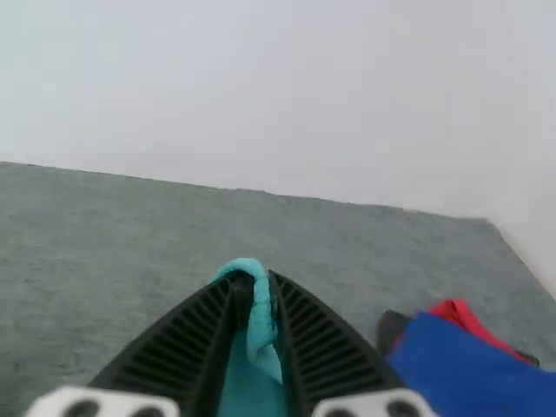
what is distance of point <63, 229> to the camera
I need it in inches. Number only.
16.8
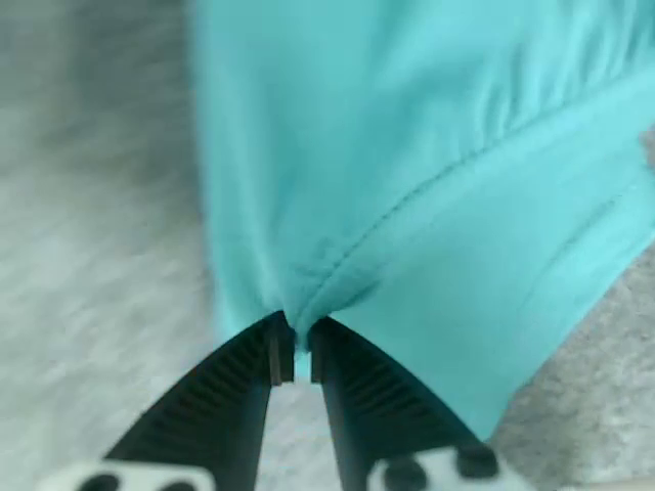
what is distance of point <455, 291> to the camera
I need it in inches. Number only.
6.0
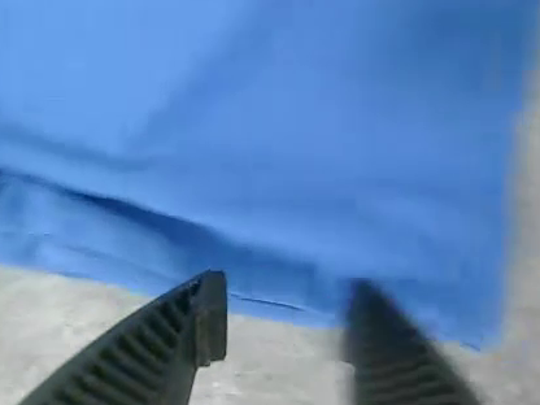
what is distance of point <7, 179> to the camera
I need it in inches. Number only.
7.5
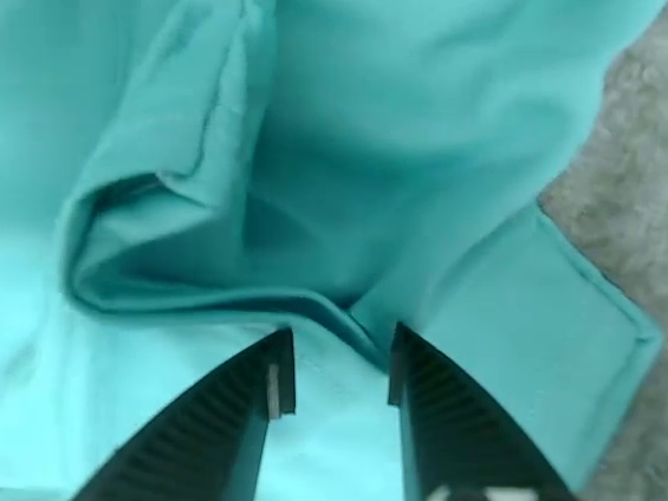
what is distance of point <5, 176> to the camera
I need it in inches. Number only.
4.7
